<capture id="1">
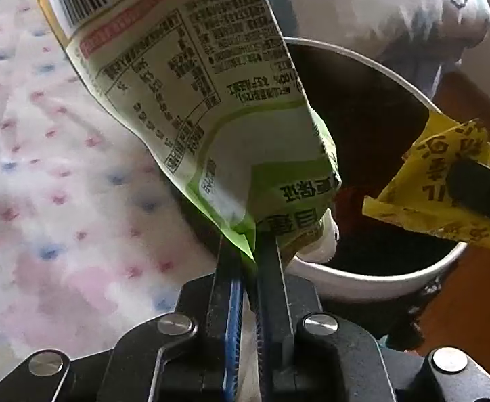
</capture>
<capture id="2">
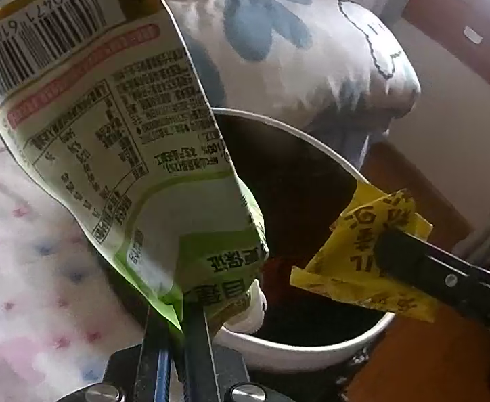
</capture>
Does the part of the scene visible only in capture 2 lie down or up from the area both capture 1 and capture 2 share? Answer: up
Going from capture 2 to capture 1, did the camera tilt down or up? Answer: down
